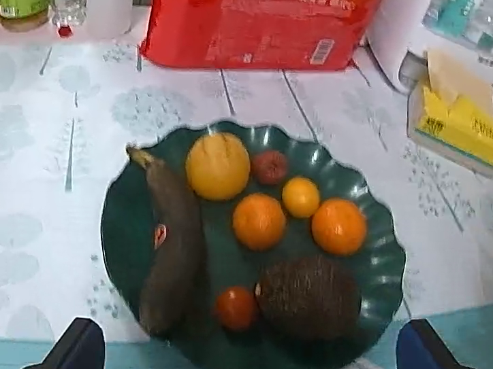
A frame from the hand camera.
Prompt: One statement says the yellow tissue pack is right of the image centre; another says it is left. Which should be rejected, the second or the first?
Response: the second

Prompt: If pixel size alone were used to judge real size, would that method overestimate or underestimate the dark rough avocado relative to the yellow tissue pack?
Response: overestimate

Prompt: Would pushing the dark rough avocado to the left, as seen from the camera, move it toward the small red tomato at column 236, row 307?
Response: yes

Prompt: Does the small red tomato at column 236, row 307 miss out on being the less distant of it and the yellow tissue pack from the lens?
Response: no

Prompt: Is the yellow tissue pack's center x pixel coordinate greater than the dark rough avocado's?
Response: yes

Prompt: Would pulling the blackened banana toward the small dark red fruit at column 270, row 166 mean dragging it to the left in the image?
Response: no

